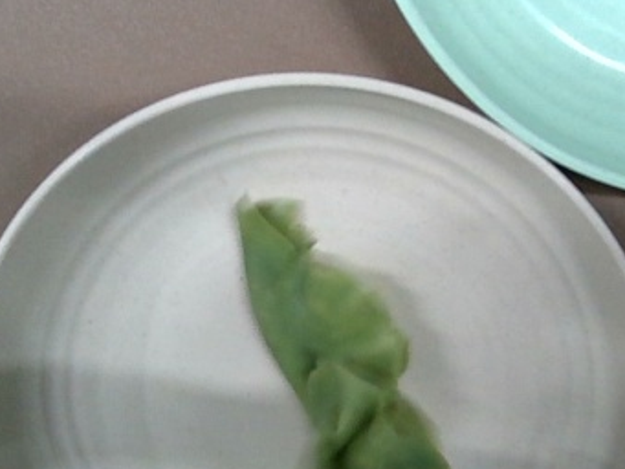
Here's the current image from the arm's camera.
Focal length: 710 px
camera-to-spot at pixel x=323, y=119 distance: 19.0cm.
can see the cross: 0.
